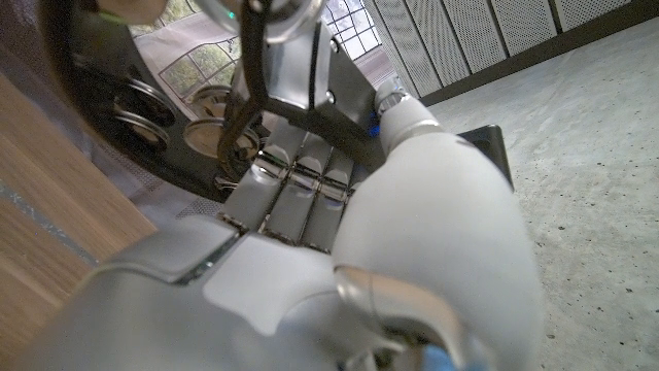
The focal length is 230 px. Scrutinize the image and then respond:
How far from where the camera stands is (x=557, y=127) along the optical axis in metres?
0.66

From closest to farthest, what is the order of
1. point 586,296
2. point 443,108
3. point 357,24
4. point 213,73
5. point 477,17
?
point 586,296
point 213,73
point 357,24
point 477,17
point 443,108

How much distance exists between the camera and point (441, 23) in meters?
1.29

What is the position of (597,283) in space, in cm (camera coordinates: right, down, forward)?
(38.4, 12.1, 33.2)

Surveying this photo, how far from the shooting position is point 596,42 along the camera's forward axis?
908mm

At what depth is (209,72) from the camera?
0.49 m

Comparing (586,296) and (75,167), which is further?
(75,167)

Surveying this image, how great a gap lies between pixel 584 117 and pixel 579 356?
0.62 meters

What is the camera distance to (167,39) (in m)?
0.46

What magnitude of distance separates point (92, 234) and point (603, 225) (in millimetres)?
806

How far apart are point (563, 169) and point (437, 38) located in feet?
3.79

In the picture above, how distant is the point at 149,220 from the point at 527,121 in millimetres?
1138

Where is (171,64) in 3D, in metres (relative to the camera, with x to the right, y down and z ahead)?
(-0.335, -0.247, 0.472)

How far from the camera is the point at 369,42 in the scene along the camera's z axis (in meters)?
0.73

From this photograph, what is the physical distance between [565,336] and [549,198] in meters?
0.29

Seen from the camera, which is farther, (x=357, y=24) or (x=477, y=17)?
(x=477, y=17)

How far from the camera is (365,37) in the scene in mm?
725

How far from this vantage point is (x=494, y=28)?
44.17 inches

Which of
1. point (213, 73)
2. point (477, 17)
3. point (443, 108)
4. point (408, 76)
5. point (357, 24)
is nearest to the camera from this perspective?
point (213, 73)

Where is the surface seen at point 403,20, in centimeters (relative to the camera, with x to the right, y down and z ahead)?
(44.0, -101.0, 144.0)

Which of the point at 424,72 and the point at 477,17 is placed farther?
the point at 424,72

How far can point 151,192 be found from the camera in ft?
1.75

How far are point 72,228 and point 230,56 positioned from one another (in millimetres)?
402
